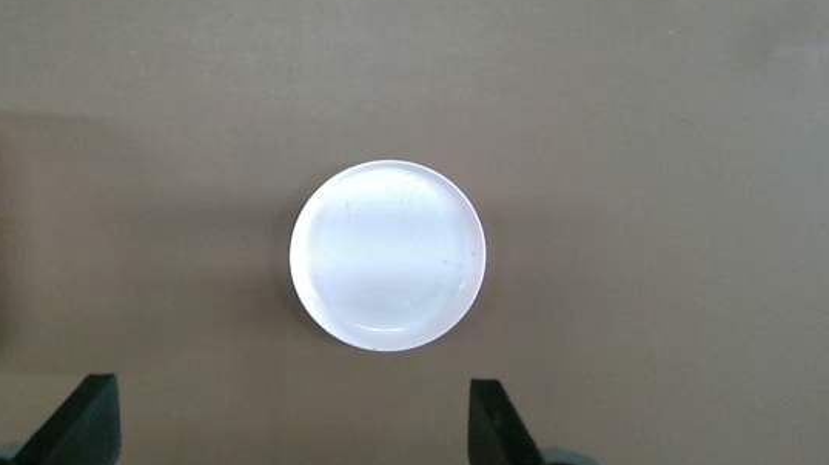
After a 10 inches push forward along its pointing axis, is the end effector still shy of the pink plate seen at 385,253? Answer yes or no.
Yes.

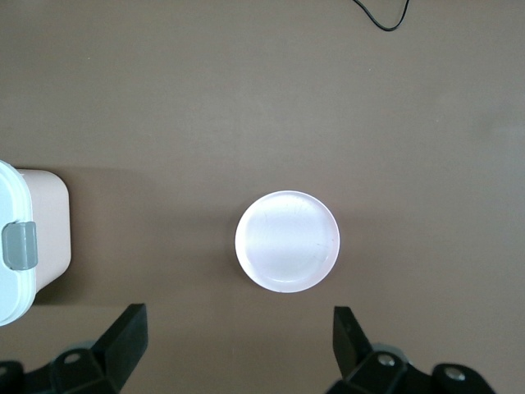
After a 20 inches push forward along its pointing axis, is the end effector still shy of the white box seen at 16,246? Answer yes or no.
No.

